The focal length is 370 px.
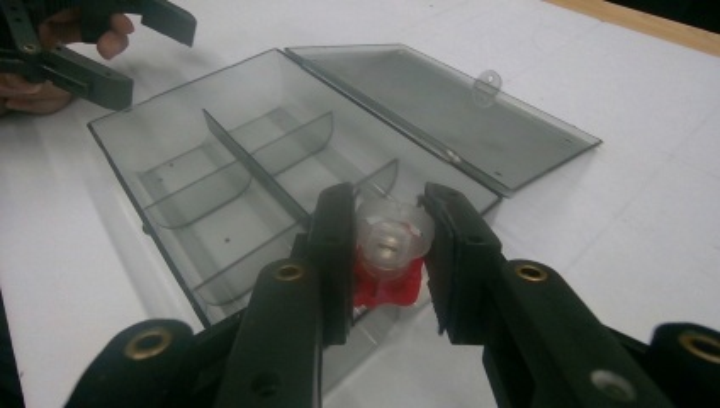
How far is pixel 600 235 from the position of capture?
19.5cm

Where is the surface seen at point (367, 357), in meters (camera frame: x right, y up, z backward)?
(0.004, -0.065, -0.157)

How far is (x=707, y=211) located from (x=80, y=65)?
355mm

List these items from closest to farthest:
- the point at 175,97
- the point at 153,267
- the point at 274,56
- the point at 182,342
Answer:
the point at 182,342 → the point at 153,267 → the point at 175,97 → the point at 274,56

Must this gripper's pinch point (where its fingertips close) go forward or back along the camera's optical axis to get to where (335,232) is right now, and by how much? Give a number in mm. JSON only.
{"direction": "back", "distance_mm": 33}

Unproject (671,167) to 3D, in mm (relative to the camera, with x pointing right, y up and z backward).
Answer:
(194, 22, -227)

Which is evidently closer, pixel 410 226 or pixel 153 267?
pixel 410 226

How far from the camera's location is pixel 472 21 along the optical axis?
1.179 feet

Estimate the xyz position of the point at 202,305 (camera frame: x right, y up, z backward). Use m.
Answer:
(-0.070, -0.045, -0.165)

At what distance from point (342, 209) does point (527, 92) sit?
24.9 centimetres

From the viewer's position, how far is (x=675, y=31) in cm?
36.6

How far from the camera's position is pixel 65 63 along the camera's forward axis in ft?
0.65

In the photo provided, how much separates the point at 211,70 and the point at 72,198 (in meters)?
0.15

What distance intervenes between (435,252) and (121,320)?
0.16 metres

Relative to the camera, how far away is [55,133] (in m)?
0.26

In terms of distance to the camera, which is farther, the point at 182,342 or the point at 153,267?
the point at 153,267

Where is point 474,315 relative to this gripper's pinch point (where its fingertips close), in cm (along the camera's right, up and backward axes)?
(1.5, -1.6, 3.7)

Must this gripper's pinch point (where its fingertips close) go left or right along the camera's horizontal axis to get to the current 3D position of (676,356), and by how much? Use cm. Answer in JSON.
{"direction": "right", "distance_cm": 3.8}

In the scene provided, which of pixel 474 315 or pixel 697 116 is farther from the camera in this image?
pixel 697 116

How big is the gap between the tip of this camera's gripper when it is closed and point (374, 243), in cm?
3.0

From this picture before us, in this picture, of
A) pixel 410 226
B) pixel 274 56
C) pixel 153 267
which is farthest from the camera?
pixel 274 56

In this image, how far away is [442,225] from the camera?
82 millimetres

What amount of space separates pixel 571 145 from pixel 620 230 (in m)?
0.07

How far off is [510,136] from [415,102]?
7.2 cm

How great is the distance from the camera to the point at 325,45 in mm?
334

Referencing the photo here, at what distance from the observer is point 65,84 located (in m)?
0.20

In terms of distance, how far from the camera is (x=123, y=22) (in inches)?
10.49
